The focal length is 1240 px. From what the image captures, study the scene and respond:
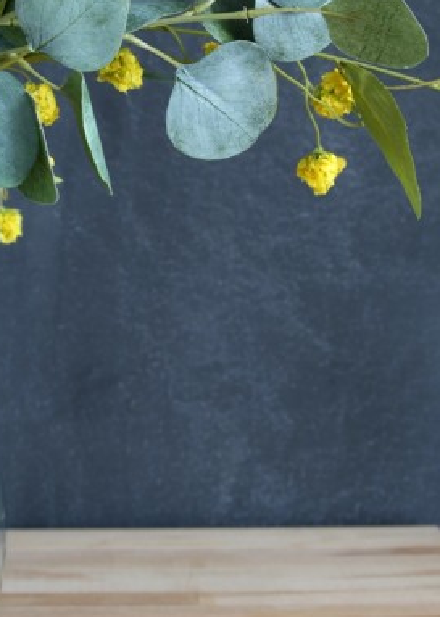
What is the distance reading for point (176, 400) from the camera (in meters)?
1.24

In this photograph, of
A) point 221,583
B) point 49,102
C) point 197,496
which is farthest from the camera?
point 197,496

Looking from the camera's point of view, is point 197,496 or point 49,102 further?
point 197,496

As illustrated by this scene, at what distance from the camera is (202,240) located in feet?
4.01

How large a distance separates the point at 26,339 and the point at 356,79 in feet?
2.17

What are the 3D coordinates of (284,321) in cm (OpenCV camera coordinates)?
(6, 1, 124)

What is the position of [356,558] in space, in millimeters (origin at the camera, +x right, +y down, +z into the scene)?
(126, 230, 1138)

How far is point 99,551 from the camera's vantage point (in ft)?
3.76

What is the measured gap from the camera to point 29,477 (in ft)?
4.04

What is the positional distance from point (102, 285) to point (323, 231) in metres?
0.22

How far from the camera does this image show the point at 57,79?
121cm

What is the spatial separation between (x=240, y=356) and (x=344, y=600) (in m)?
0.30

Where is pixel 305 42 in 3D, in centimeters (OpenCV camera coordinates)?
(4, -13, 60)

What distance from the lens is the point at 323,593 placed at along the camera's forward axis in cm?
103

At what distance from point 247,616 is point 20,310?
15.7 inches

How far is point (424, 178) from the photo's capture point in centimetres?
123

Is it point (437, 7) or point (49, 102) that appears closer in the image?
point (49, 102)

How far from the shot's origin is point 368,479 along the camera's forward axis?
1262 millimetres

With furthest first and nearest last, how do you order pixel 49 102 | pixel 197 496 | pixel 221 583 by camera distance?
pixel 197 496
pixel 221 583
pixel 49 102

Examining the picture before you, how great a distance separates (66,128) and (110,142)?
1.7 inches

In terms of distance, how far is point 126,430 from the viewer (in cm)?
124

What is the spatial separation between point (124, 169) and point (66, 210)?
68 mm
